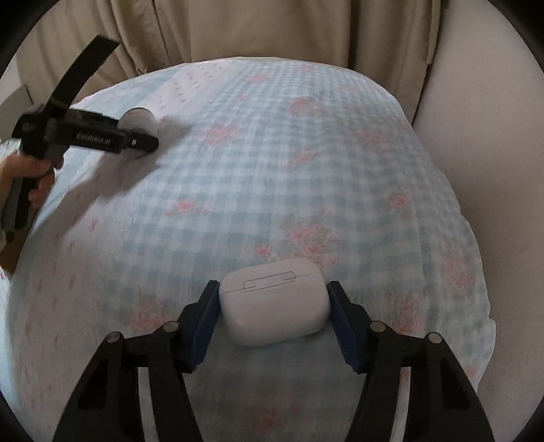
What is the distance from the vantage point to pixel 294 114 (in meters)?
0.223

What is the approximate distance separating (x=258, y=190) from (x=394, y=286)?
0.394ft

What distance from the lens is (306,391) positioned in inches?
3.39

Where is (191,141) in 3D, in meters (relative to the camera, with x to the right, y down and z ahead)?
(-0.088, -0.098, 0.199)

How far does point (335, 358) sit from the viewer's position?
0.313 ft

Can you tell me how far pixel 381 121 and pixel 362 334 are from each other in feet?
0.894

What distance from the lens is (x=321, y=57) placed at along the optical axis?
0.432m

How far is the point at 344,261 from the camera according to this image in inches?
4.97

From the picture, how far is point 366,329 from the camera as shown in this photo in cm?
7.5

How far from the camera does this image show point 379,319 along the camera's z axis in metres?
0.105

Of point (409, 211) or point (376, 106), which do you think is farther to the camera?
point (376, 106)

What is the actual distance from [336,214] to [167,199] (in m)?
0.135

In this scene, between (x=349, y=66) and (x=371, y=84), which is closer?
(x=371, y=84)

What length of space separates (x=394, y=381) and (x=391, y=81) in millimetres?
704

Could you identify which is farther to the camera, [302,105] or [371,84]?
[371,84]

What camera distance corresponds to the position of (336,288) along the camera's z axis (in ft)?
0.344

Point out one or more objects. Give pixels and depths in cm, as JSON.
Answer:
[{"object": "white earbud case", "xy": [272, 302], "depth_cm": 9.8}]

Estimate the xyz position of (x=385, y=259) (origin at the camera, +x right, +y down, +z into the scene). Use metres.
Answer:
(0.075, 0.018, 0.125)
